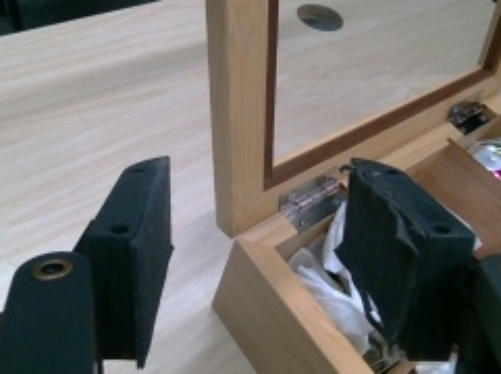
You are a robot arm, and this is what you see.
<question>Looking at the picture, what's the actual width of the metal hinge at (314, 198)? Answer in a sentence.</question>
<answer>The estimated width of the metal hinge at (314, 198) is 0.019 metres.</answer>
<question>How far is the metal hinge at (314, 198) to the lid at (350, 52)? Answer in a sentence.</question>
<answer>The segment joining the metal hinge at (314, 198) and the lid at (350, 52) has a length of 0.069 metres.</answer>
